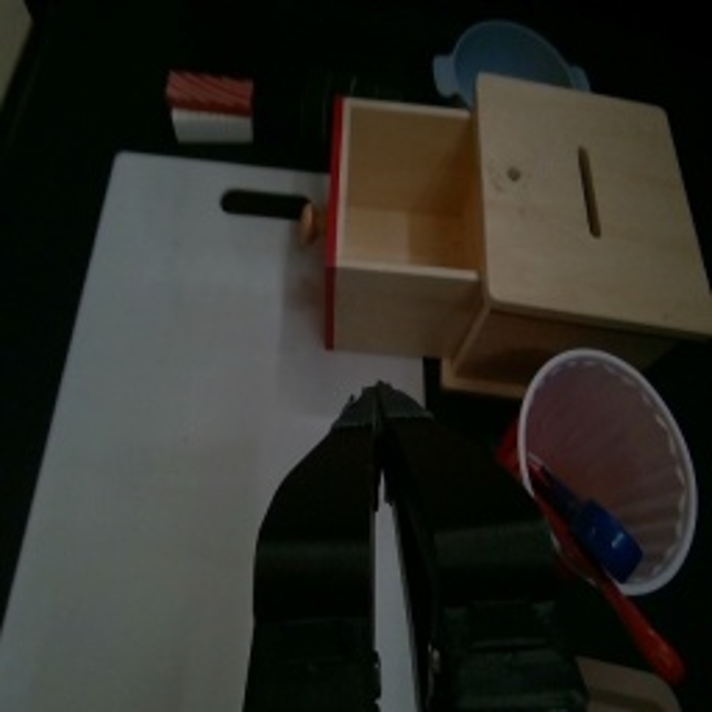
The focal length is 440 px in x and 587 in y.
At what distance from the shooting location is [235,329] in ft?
1.185

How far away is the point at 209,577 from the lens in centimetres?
29.5

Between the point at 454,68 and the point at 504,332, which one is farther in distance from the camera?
the point at 454,68

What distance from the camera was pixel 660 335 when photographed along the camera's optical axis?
0.974 feet

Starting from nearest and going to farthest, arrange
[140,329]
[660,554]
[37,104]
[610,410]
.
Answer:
[660,554]
[610,410]
[140,329]
[37,104]

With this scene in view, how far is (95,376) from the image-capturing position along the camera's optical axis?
331 millimetres

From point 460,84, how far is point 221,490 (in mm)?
378

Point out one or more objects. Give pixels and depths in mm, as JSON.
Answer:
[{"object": "red cup", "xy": [604, 446], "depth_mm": 295}, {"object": "sushi roll", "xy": [207, 101], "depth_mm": 402}, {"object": "red-fronted open drawer", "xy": [387, 237], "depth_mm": 407}, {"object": "white cutting board", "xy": [168, 418], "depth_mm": 328}]

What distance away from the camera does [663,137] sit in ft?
1.114

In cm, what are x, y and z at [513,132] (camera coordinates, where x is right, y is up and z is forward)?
(11.4, 12.2, 32.0)

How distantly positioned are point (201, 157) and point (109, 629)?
312 mm

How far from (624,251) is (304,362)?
241 millimetres

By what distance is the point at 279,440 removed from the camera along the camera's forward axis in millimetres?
334

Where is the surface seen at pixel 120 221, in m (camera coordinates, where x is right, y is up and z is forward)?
(-0.209, 0.088, 0.382)

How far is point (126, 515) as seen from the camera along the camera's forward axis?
30.0cm

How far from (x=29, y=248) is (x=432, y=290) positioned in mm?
336

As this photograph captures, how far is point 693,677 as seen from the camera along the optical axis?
1.045 feet
